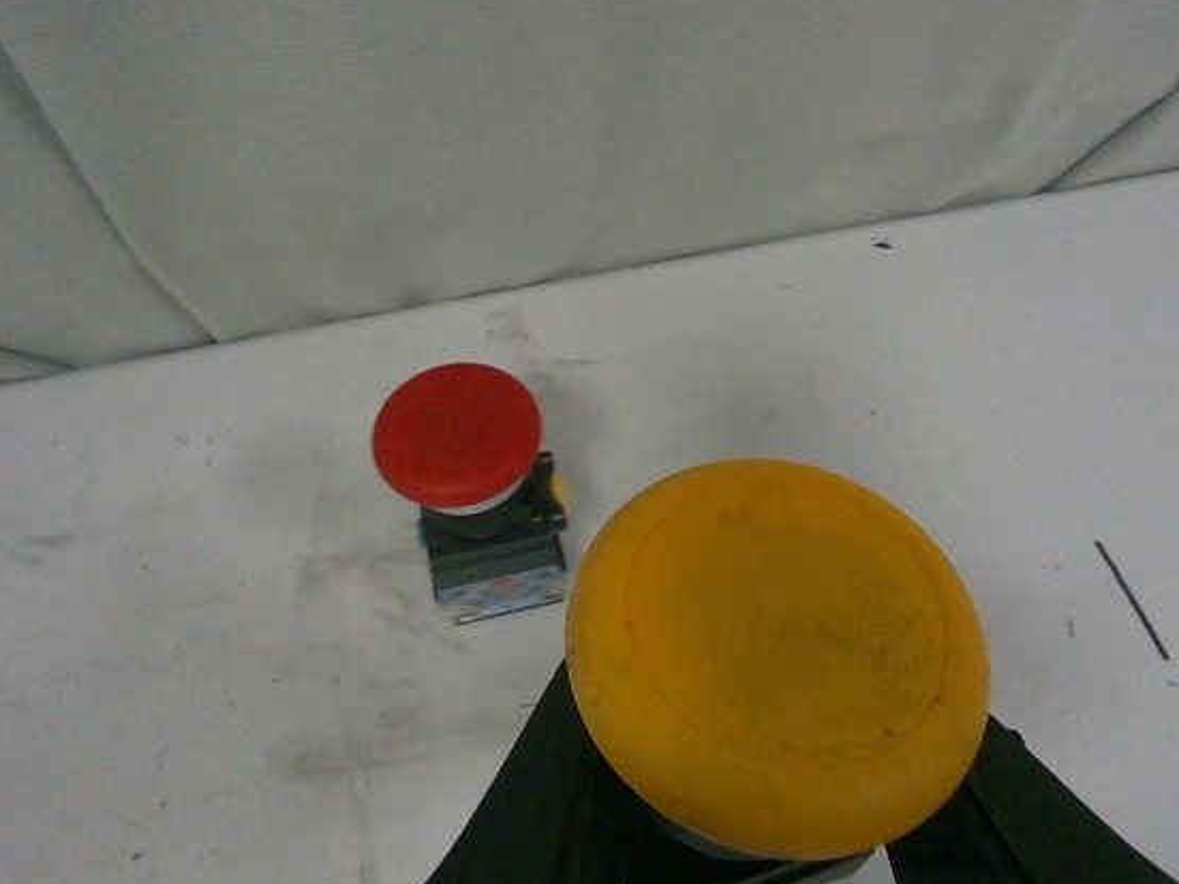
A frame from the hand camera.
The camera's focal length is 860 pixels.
To slide the yellow button seen at (x=775, y=651) toward the red-capped button seen at (x=456, y=431), which way do I push it, left or right, from the camera's view?

Left

Turn this picture through a full turn: is the yellow button seen at (x=775, y=651) then on the right or left of it?

Right

Subtracting the camera distance of the yellow button seen at (x=775, y=651) from that of the red-capped button seen at (x=456, y=431), is the result negative or positive?

Positive

If a portrait-mode effect kept the foreground crisp and blurred the background, which of the red-capped button seen at (x=456, y=431) or the yellow button seen at (x=775, y=651) would end up sharper?

The yellow button

